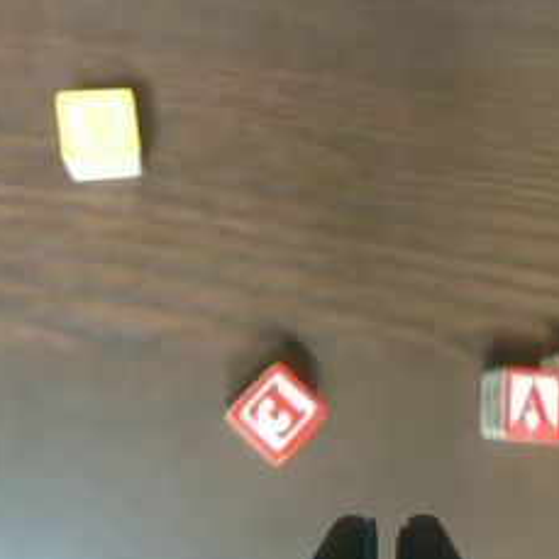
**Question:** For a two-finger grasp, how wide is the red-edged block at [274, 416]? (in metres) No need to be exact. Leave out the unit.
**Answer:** 0.03

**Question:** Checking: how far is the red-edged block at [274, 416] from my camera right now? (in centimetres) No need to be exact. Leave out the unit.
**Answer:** 33

